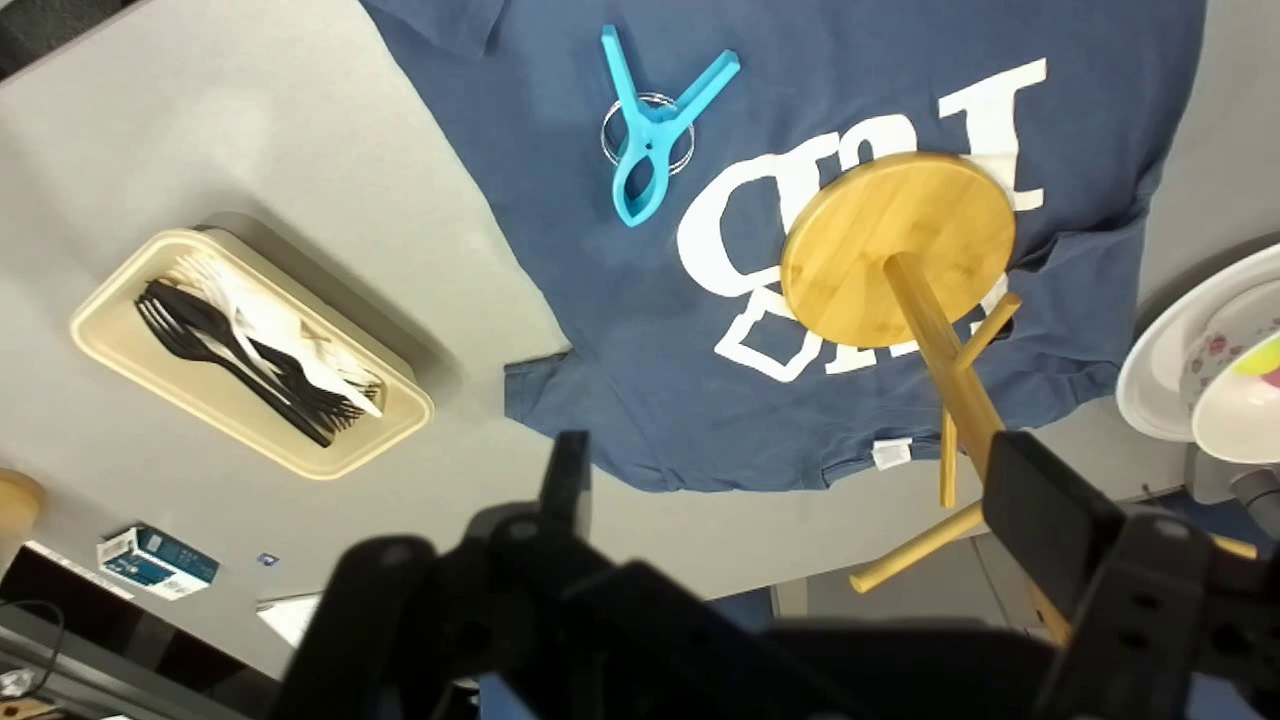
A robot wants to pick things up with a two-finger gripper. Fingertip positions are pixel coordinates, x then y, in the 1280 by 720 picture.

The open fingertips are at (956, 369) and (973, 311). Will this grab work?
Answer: No

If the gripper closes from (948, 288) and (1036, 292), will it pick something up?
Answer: No

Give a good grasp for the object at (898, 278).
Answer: [[923, 383], [1007, 371]]

